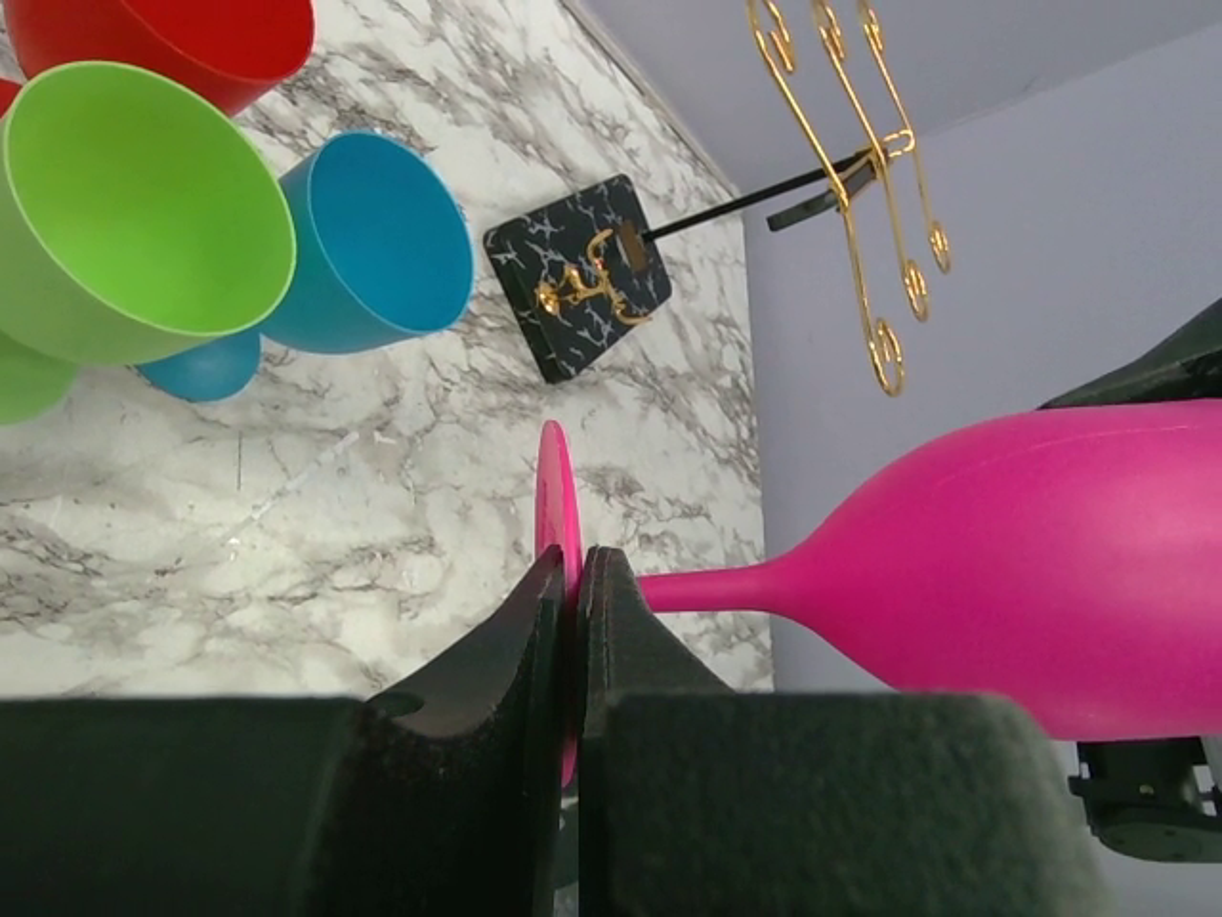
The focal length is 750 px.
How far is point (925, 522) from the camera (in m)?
0.16
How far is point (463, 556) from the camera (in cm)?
53.1
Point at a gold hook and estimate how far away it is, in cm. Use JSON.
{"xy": [884, 348], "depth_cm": 47.3}
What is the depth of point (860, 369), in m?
0.99
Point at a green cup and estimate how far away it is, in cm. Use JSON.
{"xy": [149, 247], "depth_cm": 27.9}
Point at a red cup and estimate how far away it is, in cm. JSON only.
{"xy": [226, 48], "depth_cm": 28.5}
